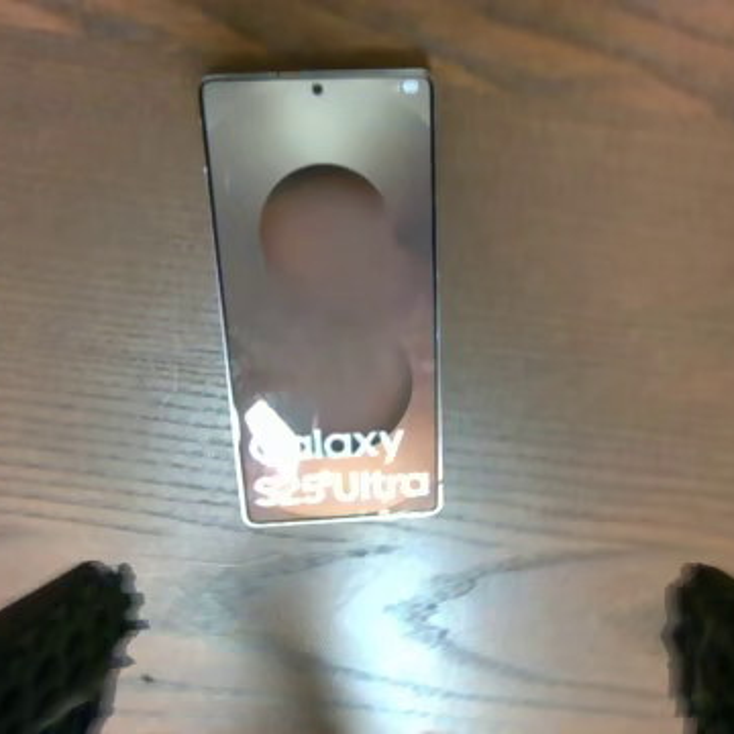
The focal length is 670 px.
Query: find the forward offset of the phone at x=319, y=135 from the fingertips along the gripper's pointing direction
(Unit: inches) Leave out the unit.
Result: 6.3
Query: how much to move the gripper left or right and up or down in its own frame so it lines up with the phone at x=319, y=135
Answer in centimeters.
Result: 2.8 left and 4.5 up
